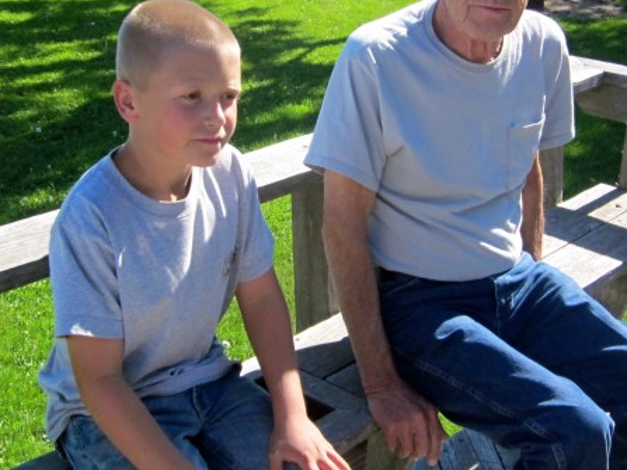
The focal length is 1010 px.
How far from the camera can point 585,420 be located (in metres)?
1.99

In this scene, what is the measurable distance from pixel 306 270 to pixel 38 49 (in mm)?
6719

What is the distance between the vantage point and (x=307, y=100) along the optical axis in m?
7.33

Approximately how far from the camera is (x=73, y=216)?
1.75m

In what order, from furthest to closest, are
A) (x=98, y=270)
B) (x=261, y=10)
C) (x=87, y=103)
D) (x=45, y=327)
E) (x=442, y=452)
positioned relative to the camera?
1. (x=261, y=10)
2. (x=87, y=103)
3. (x=45, y=327)
4. (x=442, y=452)
5. (x=98, y=270)

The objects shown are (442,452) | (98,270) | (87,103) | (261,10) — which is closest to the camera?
(98,270)

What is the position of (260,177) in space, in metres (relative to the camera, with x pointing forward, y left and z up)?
(2.42, 0.13, 0.14)

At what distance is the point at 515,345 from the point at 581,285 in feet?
1.77

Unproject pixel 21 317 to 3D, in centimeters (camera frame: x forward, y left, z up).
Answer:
(469, 133, -38)

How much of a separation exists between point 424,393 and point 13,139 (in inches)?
204

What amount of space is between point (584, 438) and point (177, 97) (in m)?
1.02

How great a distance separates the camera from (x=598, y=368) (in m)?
2.22

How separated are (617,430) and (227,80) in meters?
1.16

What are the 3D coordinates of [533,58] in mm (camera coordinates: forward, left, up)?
(2457, -540, 433)

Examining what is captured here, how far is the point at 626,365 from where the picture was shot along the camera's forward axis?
220cm

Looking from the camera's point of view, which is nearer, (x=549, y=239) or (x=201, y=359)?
(x=201, y=359)

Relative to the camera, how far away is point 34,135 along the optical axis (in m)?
6.85

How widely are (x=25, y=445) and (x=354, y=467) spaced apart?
1843mm

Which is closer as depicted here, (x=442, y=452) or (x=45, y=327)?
(x=442, y=452)

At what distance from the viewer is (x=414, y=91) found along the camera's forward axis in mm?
2230

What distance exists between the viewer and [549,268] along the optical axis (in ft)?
8.09

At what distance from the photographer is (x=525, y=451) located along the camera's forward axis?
2.03 meters

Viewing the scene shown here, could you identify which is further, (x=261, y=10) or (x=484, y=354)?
(x=261, y=10)
